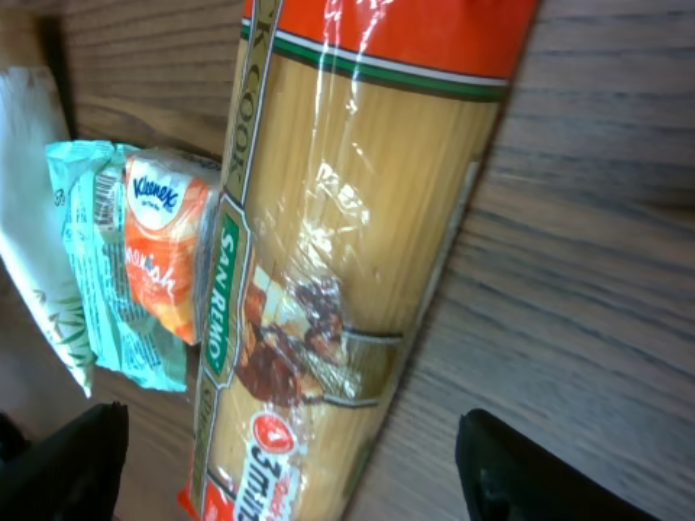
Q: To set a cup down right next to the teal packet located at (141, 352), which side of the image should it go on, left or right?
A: left
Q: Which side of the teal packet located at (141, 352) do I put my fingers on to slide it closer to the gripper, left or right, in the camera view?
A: left
